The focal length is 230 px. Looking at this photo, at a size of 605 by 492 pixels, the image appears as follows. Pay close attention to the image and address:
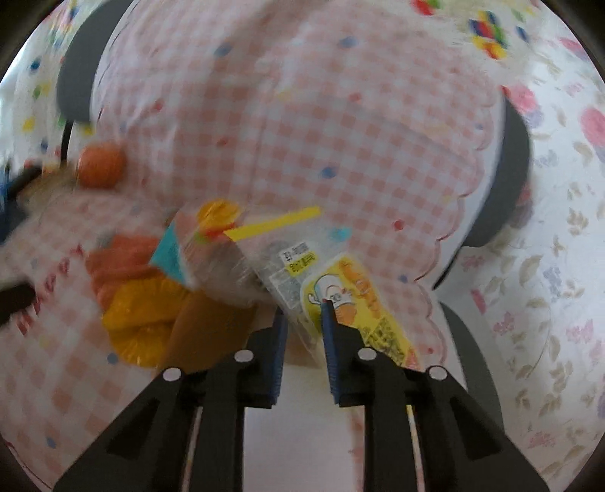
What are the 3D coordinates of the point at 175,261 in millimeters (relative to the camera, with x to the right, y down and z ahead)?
(-89, 4, 148)

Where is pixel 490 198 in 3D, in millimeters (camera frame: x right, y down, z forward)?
(265, -80, 240)

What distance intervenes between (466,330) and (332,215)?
0.854ft

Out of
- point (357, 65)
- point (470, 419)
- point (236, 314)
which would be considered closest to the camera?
point (470, 419)

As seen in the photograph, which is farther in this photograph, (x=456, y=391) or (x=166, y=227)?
(x=166, y=227)

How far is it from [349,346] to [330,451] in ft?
0.34

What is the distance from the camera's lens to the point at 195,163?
0.784ft

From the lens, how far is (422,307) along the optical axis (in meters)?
0.28

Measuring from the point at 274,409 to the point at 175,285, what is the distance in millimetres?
114

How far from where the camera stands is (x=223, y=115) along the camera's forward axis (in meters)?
0.21

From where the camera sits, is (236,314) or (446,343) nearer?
(236,314)

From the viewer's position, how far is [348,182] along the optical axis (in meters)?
0.26

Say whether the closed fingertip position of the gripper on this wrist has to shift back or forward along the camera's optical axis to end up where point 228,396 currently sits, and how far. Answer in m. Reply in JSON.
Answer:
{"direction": "back", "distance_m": 0.070}

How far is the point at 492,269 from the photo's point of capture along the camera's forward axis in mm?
416

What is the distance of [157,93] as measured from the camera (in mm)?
180

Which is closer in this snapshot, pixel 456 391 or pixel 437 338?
pixel 456 391

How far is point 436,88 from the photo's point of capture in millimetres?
189

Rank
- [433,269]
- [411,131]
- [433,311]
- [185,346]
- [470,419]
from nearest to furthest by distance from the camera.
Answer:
[470,419]
[185,346]
[411,131]
[433,311]
[433,269]

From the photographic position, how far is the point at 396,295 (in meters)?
0.28

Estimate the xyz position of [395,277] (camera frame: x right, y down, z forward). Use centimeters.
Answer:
(13.3, 3.2, 31.3)

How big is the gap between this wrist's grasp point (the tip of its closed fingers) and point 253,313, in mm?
56

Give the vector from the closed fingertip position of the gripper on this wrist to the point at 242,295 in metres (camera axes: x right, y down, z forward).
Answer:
(-0.039, -0.011, 0.019)

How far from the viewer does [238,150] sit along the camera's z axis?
0.778 ft

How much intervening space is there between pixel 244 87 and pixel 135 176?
202 millimetres

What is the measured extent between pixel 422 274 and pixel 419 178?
0.15 meters

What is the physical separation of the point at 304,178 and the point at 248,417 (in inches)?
9.38

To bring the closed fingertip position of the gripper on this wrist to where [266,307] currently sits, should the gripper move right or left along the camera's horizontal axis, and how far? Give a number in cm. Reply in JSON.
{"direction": "left", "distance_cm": 2.9}
